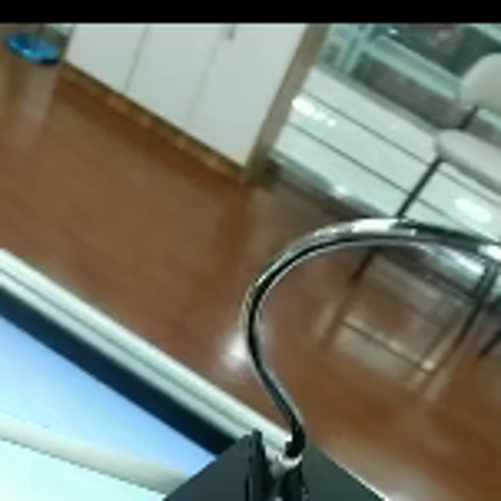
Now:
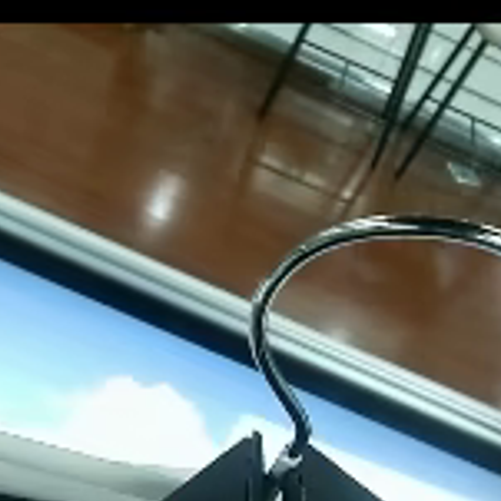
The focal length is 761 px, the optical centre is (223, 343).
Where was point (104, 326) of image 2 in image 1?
[190, 462]
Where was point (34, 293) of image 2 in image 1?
[130, 419]
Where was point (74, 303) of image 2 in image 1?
[166, 435]
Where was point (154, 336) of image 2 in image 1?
hidden
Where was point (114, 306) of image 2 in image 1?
[202, 444]
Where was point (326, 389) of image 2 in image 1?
out of view
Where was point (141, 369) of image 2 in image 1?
out of view
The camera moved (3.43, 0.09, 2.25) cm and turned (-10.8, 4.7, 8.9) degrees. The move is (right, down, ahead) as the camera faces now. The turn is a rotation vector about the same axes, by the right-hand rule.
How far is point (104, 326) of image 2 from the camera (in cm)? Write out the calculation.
Same point in image 1: (190, 462)
Lens distortion: small
Without the rotation = (190, 462) rotated by (10.8, -4.7, -8.9) degrees = (136, 327)
Parallax in x = 136 - 104 = 32 px
Pixels from centre = 136 - 223 = -87 px
Depth = (focal length * move right - pixels from centre * move ahead) / parallax = (761 * 3.43 - (-87) * 2.25) / 32 = (2610.23 - (-195.75)) / 32 = 2805.98 / 32 = 87.7 cm
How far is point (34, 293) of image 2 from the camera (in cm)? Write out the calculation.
Same point in image 1: (130, 419)
Lens distortion: small
Without the rotation = (130, 419) rotated by (10.8, -4.7, -8.9) degrees = (68, 294)
Parallax in x = 68 - 34 = 34 px
Pixels from centre = 68 - 223 = -155 px
Depth = (focal length * move right - pixels from centre * move ahead) / parallax = (761 * 3.43 - (-155) * 2.25) / 34 = (2610.23 - (-348.75)) / 34 = 2958.98 / 34 = 87.0 cm
